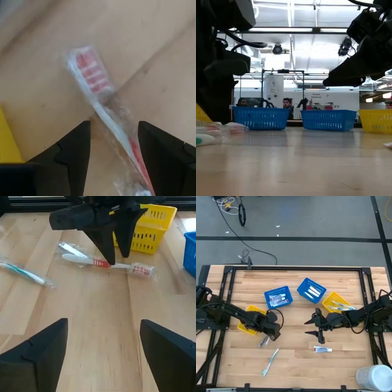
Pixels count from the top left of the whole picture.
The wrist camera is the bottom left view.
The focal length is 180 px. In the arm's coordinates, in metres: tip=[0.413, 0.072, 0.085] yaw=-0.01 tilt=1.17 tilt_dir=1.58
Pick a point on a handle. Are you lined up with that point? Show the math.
Handle: pixel (101, 263)
Where the gripper would land, going straight down: (105, 385)
Error right in the picture: about 0.002 m
Error up in the picture: about 0.197 m
Picture right, in the arm's axes = (cos(yaw), sin(yaw)) = (cos(-0.01), sin(-0.01)) = (1.000, -0.010)
Picture up, in the arm's axes = (-sin(yaw), cos(yaw)) = (0.010, 1.000)
Move = error right * picture right + error up * picture up = 0.002 * (1.000, -0.010) + 0.197 * (0.010, 1.000) = (0.004, 0.197) m
Goal = tip + move = (0.413, 0.072) + (0.004, 0.197) = (0.417, 0.269) m
Distance to move = sqrt(0.004^2 + 0.197^2) = 0.197 m
Lined up (within 0.02 m)? 0.197 >= 0.02, so no
